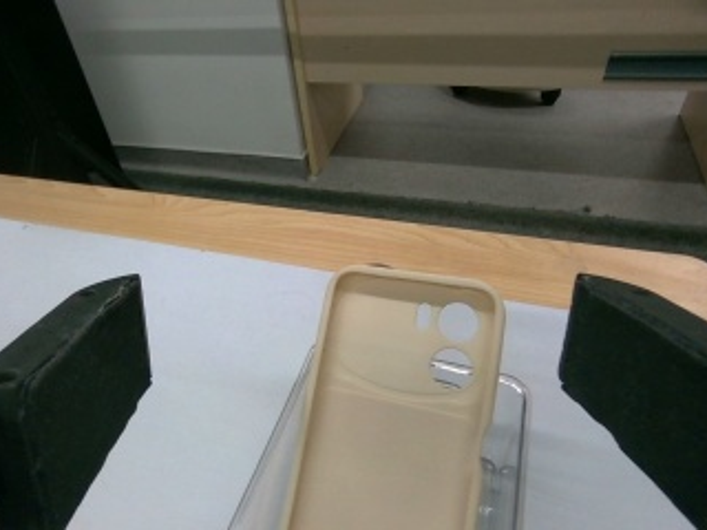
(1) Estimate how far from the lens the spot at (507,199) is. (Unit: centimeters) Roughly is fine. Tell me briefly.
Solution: The spot at (507,199) sits 147cm from the camera.
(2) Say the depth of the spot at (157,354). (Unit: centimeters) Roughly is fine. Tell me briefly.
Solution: Relative to the camera, the spot at (157,354) sits at a depth of 33cm.
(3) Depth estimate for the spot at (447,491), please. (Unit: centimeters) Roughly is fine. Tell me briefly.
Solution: The z-distance from the camera to the spot at (447,491) is 20cm.
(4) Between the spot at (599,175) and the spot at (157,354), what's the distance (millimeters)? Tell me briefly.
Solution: The spot at (599,175) and the spot at (157,354) sit about 1524mm from each other.
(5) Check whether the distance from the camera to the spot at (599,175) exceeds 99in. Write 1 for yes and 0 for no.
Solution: 0
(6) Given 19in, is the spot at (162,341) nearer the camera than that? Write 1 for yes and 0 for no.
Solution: 1
